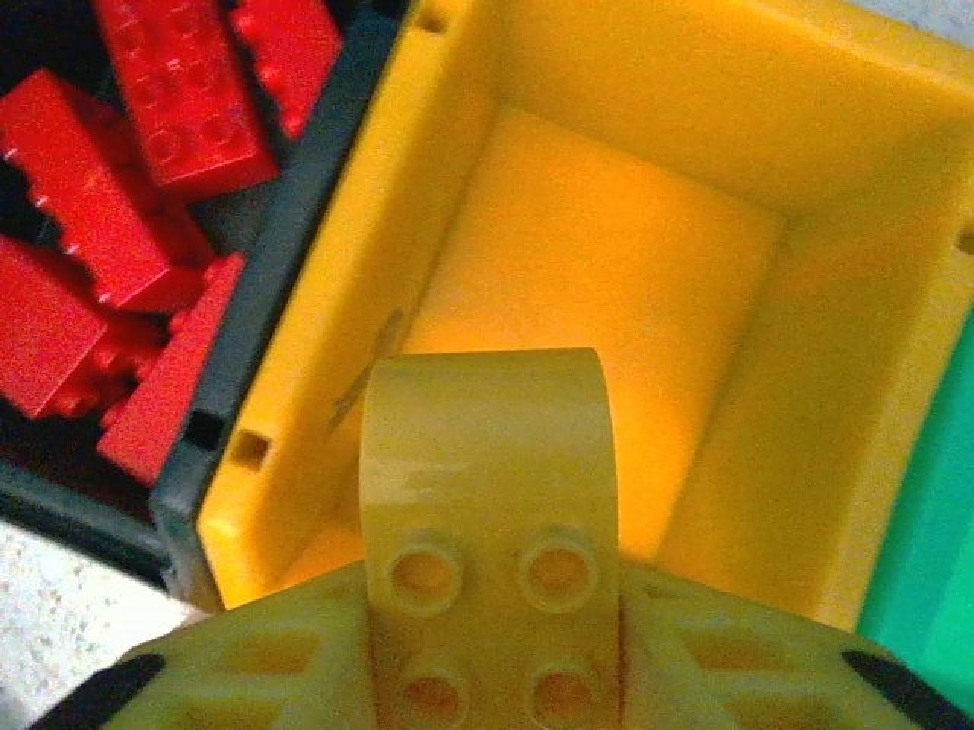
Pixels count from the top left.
Would getting the yellow arched brick at pixel column 487, row 472 to the yellow bin at pixel column 600, row 251 involve moving it closer to the camera or farther from the camera?
farther
Does the gripper have to shift right to be in line with the yellow bin at pixel column 600, row 251, which stays put?
Yes
In the image, is the yellow arched brick at pixel column 487, row 472 up or down from the yellow bin at pixel column 600, row 251?
down
